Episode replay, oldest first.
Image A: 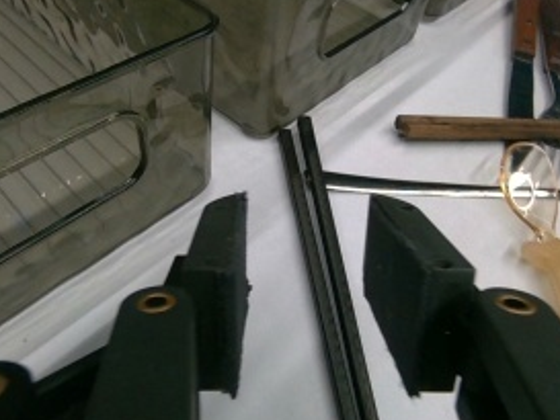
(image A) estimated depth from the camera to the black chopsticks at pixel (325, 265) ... 176 millimetres
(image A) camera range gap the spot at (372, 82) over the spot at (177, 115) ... 106 millimetres
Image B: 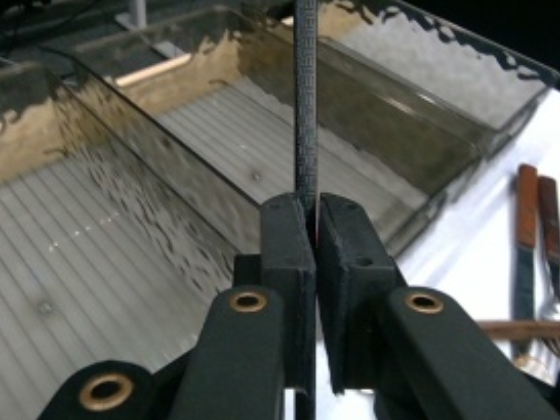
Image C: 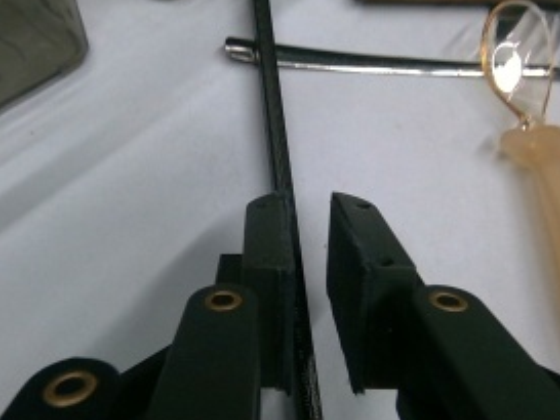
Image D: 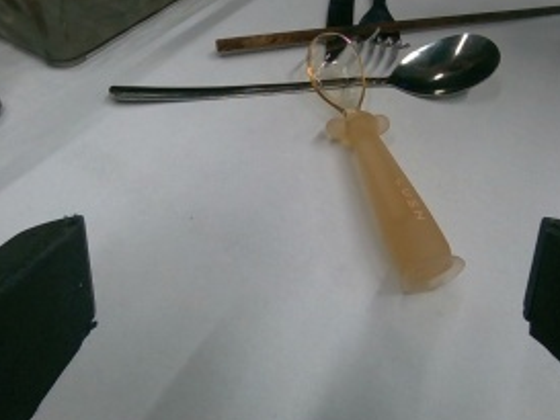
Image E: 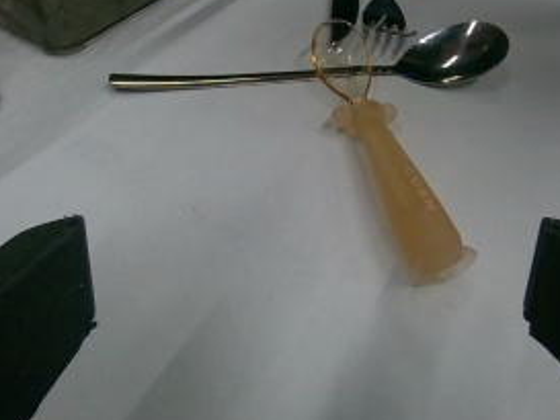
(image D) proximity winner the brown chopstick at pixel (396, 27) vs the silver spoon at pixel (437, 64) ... the silver spoon
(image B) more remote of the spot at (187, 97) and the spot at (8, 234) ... the spot at (187, 97)
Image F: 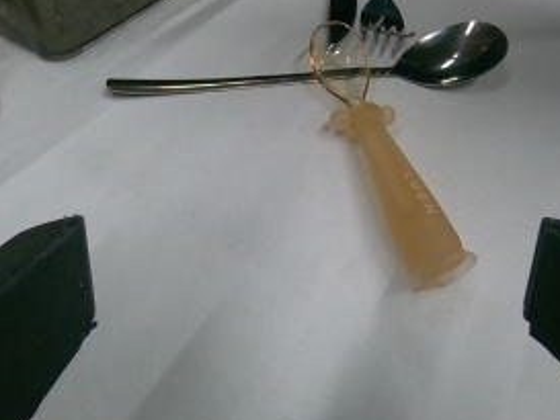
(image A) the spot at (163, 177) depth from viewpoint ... 161 millimetres
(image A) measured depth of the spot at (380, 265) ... 93 millimetres
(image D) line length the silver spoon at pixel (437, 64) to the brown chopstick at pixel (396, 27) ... 46 millimetres
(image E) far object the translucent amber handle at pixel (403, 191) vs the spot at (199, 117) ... the spot at (199, 117)
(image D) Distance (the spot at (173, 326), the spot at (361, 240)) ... 71 millimetres
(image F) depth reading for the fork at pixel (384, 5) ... 246 millimetres
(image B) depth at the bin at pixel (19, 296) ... 258 millimetres
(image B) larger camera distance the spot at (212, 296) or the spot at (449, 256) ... the spot at (449, 256)
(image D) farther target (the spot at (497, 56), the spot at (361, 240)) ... the spot at (497, 56)
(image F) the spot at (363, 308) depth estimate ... 137 millimetres
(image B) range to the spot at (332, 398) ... 250 millimetres
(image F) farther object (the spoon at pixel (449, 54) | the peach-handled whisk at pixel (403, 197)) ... the spoon
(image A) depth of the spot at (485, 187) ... 211 millimetres
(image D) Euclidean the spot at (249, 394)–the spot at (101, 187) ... 90 millimetres
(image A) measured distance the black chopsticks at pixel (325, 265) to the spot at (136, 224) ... 74 millimetres
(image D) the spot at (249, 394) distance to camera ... 122 millimetres
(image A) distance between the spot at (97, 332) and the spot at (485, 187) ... 178 millimetres
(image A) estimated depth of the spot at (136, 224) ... 166 millimetres
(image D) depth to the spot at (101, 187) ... 159 millimetres
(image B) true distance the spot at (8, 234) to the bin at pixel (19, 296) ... 49 millimetres
